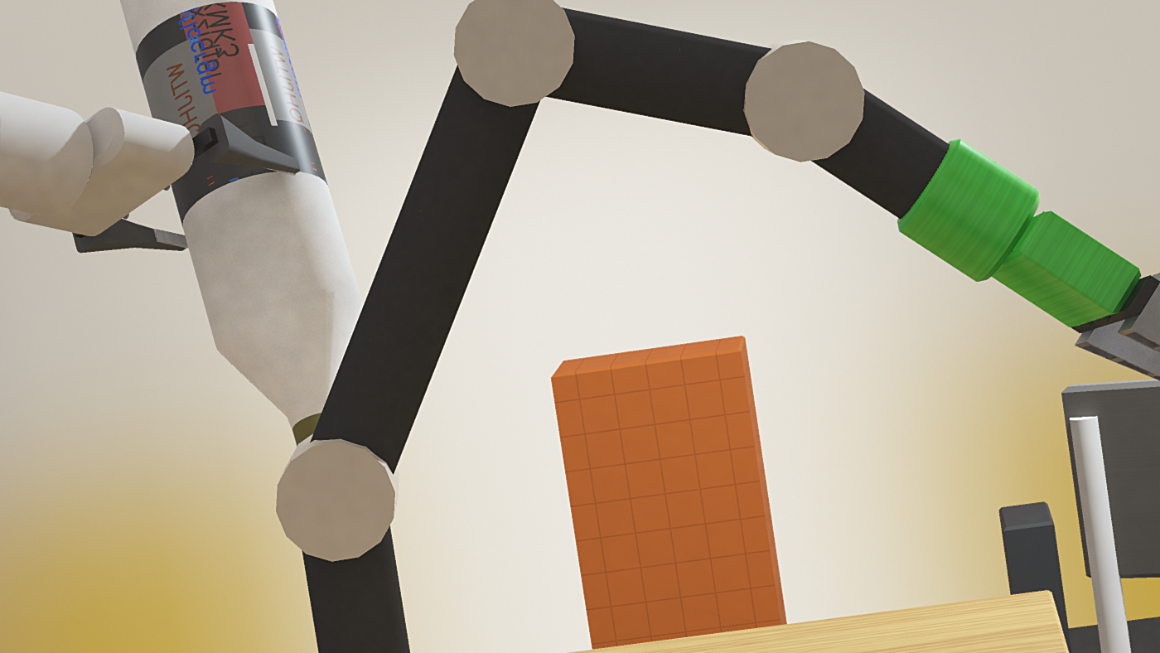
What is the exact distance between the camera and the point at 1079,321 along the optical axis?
5.048ft

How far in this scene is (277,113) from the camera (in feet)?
6.192

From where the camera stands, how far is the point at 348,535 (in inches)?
58.82

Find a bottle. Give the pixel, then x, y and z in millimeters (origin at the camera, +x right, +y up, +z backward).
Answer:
(252, 212), at (-186, 65, -1853)

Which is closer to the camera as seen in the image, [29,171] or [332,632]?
[332,632]

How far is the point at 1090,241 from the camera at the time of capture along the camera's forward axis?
148.4 centimetres

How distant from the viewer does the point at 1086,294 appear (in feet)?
4.863

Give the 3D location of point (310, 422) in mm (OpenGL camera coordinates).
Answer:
(-152, -54, -1835)

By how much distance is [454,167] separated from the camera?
4.882ft

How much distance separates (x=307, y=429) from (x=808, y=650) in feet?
1.009

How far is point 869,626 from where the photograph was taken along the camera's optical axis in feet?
5.962

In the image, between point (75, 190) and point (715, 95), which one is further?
point (75, 190)

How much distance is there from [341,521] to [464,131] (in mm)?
187

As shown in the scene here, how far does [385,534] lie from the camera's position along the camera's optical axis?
1.515 metres

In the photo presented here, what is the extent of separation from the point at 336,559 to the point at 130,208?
0.393m

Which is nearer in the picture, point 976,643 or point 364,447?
point 364,447

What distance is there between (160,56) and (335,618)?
0.510 metres

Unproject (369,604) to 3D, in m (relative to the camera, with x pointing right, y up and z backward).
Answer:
(-0.098, -0.129, -1.508)
